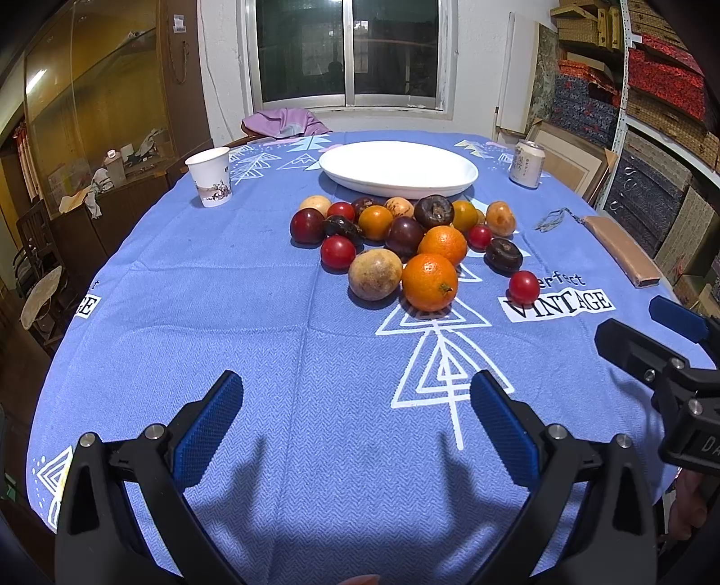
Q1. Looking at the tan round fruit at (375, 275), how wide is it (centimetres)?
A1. About 4.2 centimeters

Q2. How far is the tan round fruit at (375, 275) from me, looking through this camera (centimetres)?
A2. About 20.9 centimeters

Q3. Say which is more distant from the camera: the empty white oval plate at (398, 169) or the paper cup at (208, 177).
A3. The empty white oval plate

